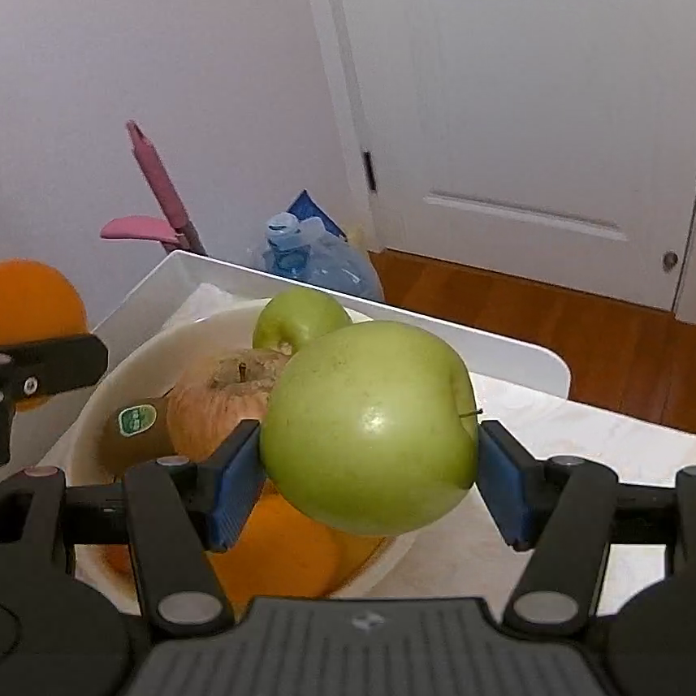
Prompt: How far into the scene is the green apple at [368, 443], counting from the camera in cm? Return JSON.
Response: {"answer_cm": 11.3}

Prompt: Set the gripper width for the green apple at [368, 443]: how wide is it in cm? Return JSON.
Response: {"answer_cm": 4.5}

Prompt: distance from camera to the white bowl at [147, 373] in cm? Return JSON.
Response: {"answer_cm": 34.3}

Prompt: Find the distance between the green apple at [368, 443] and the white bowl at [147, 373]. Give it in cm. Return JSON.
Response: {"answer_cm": 26.5}

